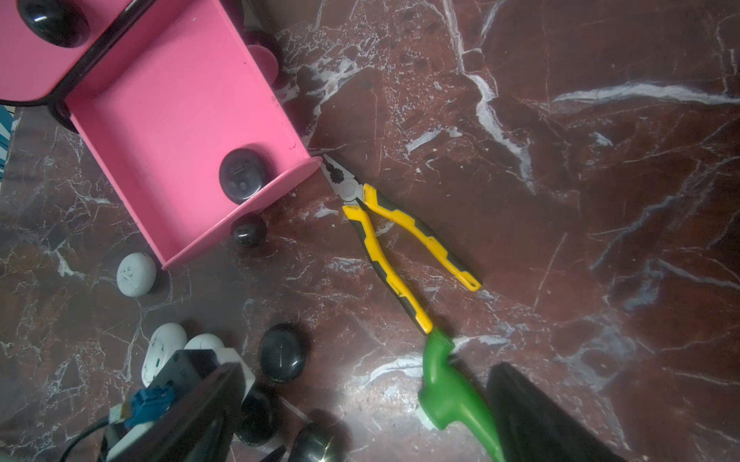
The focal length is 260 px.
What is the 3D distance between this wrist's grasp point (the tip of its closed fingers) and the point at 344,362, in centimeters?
15.8

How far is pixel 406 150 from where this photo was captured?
24.5cm

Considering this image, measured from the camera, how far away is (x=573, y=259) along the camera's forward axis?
0.195m

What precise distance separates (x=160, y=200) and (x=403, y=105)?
0.256 m

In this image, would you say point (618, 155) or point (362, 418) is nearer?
point (618, 155)

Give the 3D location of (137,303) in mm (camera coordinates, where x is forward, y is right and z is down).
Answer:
(329, -286, 90)

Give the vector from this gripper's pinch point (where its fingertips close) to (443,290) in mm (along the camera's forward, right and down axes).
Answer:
(125, 67, -1)

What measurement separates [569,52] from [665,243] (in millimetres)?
153

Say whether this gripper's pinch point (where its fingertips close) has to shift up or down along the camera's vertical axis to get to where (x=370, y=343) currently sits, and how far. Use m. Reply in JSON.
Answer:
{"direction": "down", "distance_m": 0.046}

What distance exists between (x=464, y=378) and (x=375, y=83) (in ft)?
0.849

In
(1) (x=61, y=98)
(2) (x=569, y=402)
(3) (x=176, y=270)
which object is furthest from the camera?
(3) (x=176, y=270)

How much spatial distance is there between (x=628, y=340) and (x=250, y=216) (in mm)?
300

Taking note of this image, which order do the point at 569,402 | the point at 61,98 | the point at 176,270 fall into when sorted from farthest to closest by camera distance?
the point at 176,270 > the point at 61,98 > the point at 569,402

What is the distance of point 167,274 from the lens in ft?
1.046

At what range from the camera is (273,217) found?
28.1cm

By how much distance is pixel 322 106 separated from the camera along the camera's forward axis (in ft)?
0.914

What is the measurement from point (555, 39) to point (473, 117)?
85 millimetres

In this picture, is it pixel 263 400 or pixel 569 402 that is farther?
pixel 263 400

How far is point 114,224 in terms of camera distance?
36.1 cm

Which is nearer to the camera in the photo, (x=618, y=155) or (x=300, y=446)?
(x=618, y=155)

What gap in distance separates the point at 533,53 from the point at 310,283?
0.276 m

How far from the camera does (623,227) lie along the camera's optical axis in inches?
7.39

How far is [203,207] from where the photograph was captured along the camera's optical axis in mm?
258

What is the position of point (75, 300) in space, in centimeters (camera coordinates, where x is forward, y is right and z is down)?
(36.7, -40.6, 9.7)

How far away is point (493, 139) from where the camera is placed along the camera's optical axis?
222 millimetres

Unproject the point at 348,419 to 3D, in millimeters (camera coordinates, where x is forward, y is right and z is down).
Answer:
(231, -13, 160)

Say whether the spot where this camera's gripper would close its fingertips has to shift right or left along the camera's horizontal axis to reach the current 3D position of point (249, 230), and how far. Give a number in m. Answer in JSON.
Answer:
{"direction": "left", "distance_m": 0.100}
